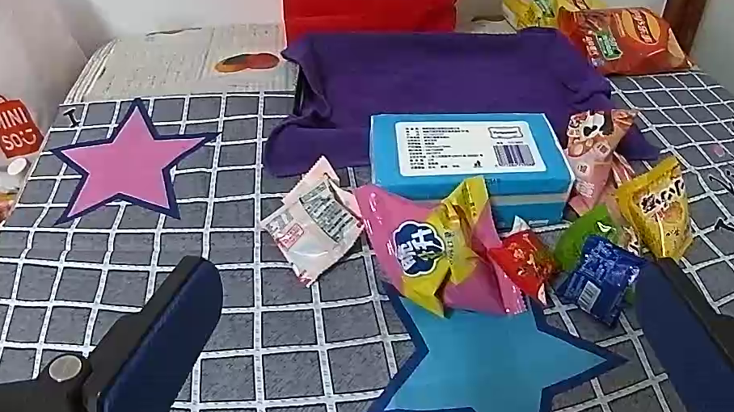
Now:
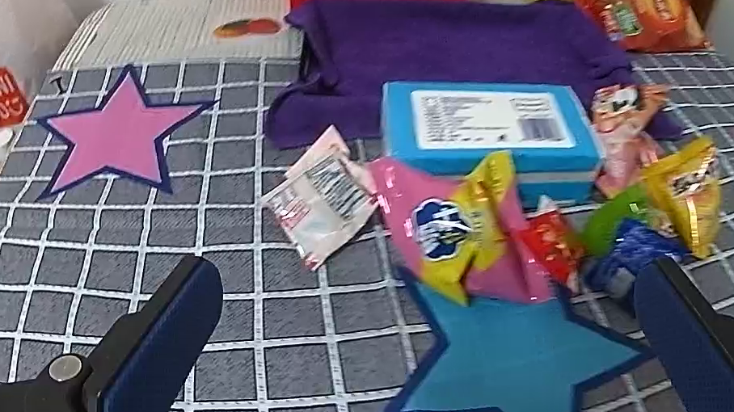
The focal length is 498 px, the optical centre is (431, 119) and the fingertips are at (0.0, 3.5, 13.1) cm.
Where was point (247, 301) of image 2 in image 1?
[247, 314]
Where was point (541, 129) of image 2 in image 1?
[515, 155]
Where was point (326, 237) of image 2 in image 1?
[319, 256]
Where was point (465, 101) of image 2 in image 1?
[444, 131]
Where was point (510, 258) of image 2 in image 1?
[485, 274]
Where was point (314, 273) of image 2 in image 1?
[307, 289]
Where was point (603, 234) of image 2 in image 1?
[573, 251]
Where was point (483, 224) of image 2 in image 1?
[456, 243]
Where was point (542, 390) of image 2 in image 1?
[514, 393]
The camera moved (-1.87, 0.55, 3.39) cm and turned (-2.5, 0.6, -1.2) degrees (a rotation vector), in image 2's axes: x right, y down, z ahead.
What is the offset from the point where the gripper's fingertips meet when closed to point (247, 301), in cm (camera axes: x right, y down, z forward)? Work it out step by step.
Match in image 1: (247, 314)
Lens distortion: too large to triangulate
Depth ≈ 28.1 cm
Right of the camera ≈ -11.5 cm
Down from the camera ≈ 11.4 cm
Offset = (right, down, depth) - fingertips = (-11.5, 11.4, 28.1) - (0.0, 3.5, 13.1) = (-11.5, 7.9, 15.0) cm
Would the fingertips close on that exact spot? no
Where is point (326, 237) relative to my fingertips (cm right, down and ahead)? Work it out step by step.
Match in image 1: (319, 256)
Lens distortion: too large to triangulate
Depth ≈ 31.9 cm
Right of the camera ≈ -6.9 cm
Down from the camera ≈ 7.8 cm
Offset = (right, down, depth) - fingertips = (-6.9, 7.8, 31.9) - (0.0, 3.5, 13.1) = (-6.9, 4.3, 18.8) cm
Would the fingertips close on that exact spot? no
